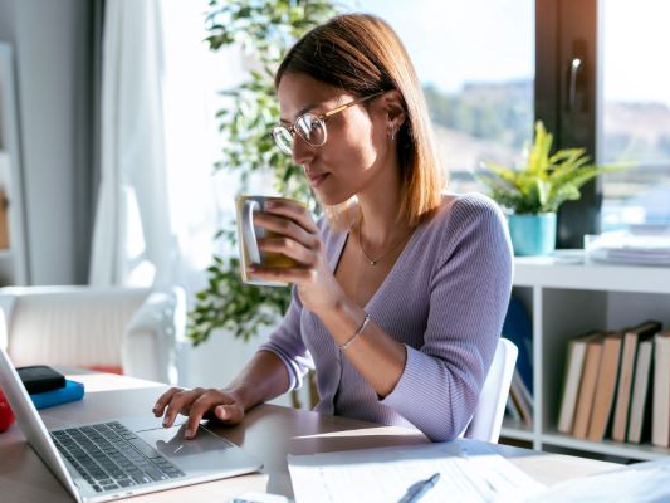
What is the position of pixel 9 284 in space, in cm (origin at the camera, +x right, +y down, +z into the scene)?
(-141, 14, 368)

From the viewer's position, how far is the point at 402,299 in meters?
1.47

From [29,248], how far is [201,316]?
1.12 meters

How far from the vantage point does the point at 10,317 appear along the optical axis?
2.94 m

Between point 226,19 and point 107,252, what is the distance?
1088mm

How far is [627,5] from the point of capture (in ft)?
8.74

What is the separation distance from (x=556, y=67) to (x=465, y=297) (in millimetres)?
1672

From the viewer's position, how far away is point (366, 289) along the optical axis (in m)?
1.57

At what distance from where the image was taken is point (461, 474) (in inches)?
41.6

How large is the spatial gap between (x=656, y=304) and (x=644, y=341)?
0.31 m

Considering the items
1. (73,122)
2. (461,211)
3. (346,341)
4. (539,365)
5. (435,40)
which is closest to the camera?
(346,341)

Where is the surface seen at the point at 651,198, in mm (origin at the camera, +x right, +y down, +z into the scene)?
(979, -165, 2675)

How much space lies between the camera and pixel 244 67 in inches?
130

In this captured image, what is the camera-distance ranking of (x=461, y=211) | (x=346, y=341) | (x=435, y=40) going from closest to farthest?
(x=346, y=341), (x=461, y=211), (x=435, y=40)

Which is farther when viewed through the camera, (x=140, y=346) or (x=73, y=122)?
(x=73, y=122)

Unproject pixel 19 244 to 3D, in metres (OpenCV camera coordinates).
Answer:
(-1.33, -0.03, 3.59)

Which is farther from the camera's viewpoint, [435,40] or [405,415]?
[435,40]

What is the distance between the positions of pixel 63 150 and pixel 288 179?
59.3 inches

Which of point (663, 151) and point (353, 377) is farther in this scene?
point (663, 151)

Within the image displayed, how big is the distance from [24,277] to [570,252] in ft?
7.39

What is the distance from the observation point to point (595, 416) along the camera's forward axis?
2365mm

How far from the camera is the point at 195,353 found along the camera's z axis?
11.4ft

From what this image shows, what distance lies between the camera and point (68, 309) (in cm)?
295
